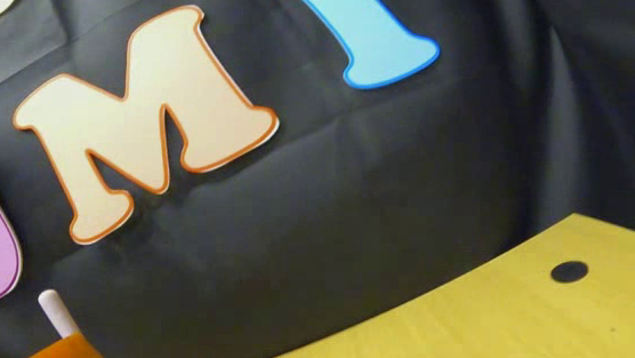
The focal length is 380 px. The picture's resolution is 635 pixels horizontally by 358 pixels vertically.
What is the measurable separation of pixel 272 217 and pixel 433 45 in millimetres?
399

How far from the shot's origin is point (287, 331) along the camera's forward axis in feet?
1.725

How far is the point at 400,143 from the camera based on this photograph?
0.531 metres

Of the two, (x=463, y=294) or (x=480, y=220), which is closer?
(x=463, y=294)

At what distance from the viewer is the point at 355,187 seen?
52.5 centimetres

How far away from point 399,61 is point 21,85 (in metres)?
0.610

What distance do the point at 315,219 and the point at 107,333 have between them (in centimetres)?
40.8

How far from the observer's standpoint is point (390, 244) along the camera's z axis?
538mm

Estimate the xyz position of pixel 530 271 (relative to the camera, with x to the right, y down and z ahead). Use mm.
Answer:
(311, 130, 448)

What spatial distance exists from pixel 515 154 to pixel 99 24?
2.367ft

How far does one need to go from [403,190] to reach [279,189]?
0.600 ft

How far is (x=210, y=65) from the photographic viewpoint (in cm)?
49.4

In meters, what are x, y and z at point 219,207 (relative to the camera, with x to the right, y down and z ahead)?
(-0.136, 0.043, 0.500)

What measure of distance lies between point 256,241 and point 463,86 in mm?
425

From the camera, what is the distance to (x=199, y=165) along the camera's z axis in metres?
0.492

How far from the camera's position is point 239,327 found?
0.515 m

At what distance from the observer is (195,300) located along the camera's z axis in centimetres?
50.3

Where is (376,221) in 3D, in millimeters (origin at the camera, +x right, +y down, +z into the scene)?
(87, 68, 532)

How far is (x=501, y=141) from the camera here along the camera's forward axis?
1.835 feet

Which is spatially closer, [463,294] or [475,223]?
[463,294]
